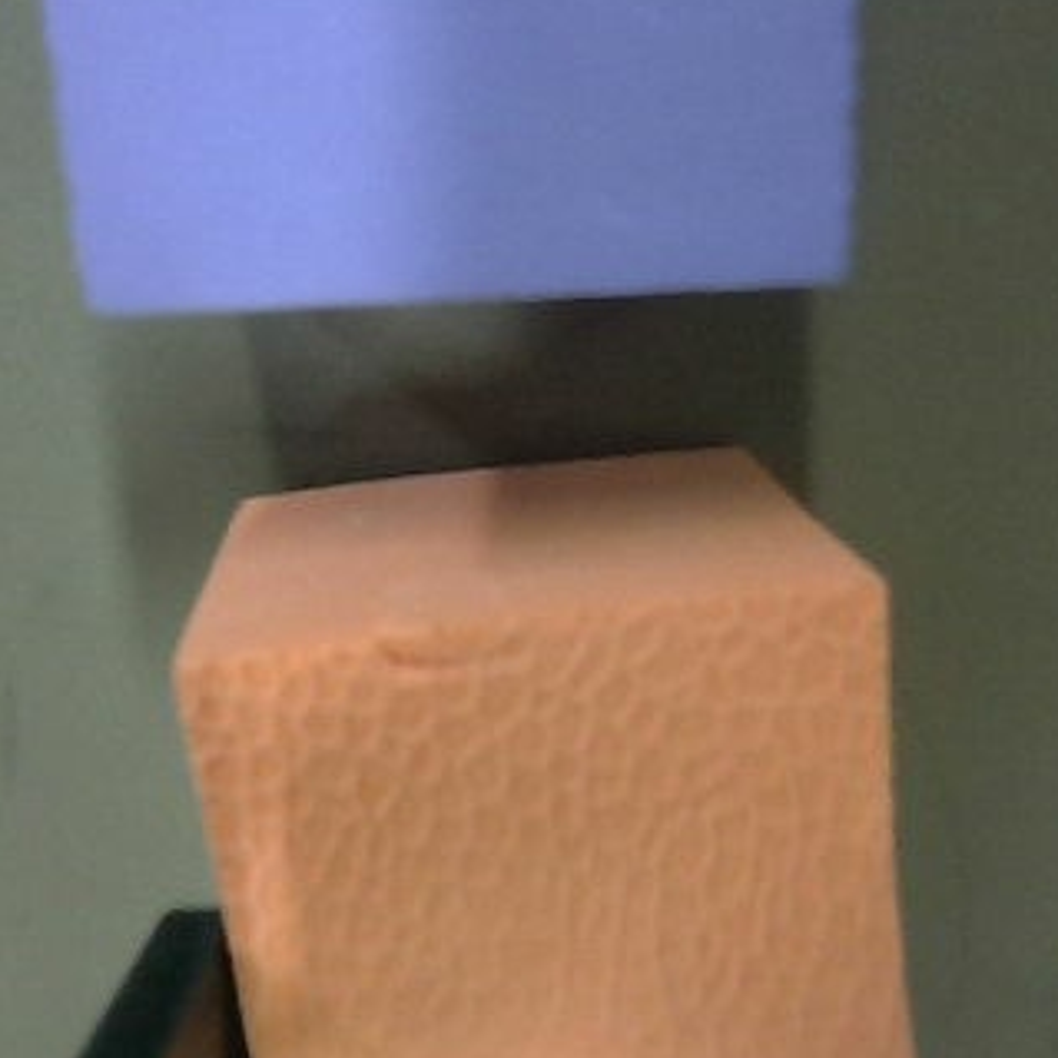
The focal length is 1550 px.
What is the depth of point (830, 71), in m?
0.117
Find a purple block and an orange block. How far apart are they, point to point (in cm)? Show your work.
Purple block: pixel (422, 31), depth ≈ 11.6 cm
Orange block: pixel (542, 731), depth ≈ 13.0 cm
Difference in the image plane ≈ 5.4 cm
Depth difference = 13.0 - 11.6 = 1.4 cm
Distance = √(difference in the image plane² + depth difference²) = √(5.4² + 1.4²) = 5.6 cm
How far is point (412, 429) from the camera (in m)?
0.188
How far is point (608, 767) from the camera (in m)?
0.131
